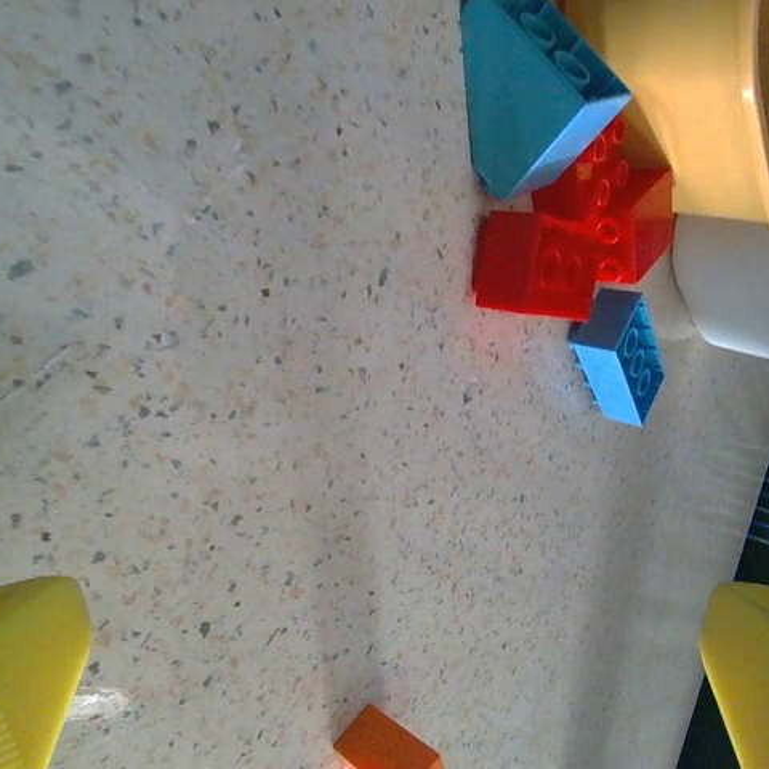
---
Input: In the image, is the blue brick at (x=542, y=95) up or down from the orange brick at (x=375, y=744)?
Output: up
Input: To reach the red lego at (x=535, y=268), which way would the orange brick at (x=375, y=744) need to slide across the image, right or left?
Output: right
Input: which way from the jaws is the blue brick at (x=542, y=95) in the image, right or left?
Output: right
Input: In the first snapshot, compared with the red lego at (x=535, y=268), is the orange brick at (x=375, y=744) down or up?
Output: down
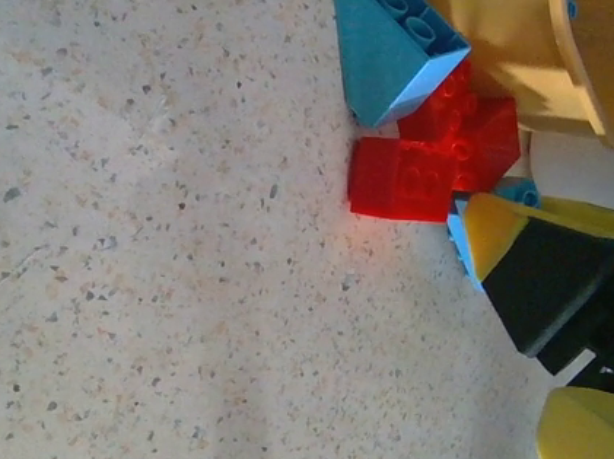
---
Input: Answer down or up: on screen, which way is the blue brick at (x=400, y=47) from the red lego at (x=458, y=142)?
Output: up
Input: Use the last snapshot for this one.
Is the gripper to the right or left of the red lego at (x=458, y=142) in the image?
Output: left
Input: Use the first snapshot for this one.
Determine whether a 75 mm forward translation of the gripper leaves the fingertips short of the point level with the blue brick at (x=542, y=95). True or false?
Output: true
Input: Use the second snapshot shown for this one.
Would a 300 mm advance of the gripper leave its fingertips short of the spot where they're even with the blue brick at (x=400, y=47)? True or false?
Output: false
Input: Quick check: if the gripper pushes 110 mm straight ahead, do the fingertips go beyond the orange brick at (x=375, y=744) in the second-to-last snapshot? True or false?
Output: true
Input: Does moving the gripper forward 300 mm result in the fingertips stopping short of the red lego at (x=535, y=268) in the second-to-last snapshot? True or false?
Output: false
